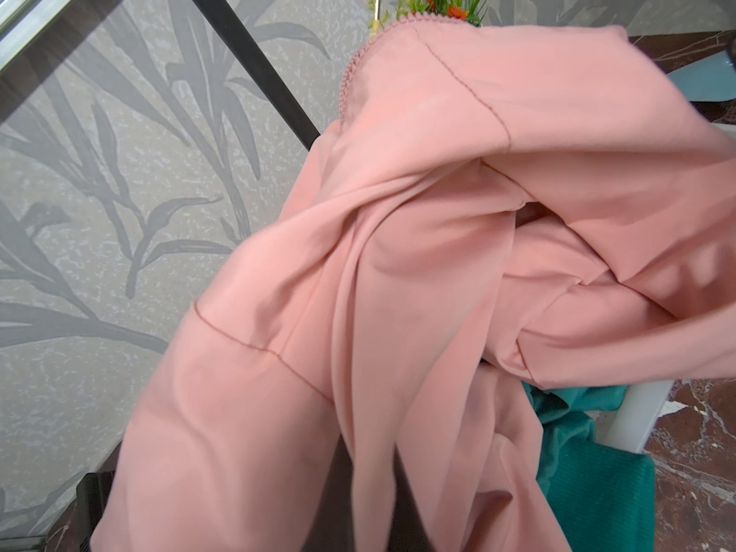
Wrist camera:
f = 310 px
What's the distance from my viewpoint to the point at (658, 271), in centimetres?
15 cm.
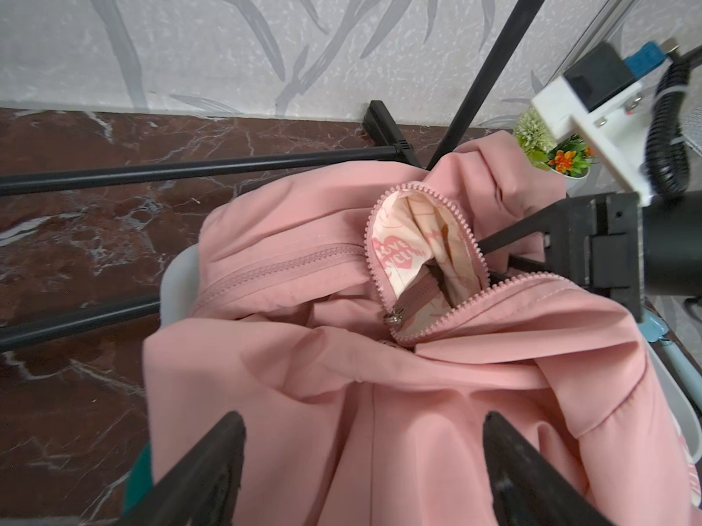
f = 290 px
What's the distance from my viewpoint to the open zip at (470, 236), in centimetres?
19 cm.
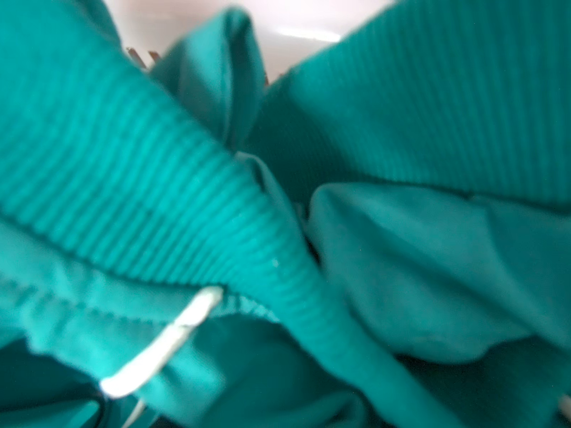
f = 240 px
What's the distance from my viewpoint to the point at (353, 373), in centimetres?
6 cm.
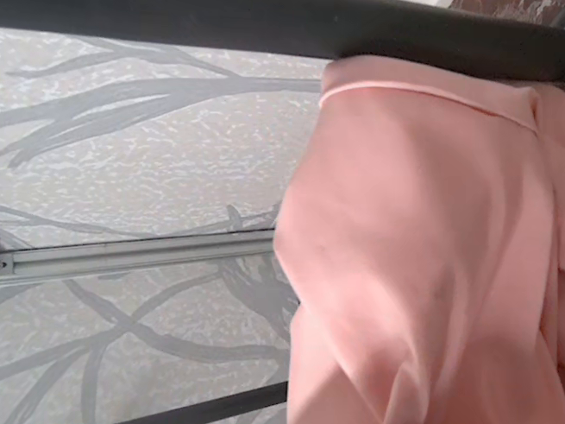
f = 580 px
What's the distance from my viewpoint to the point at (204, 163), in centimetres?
79 cm.
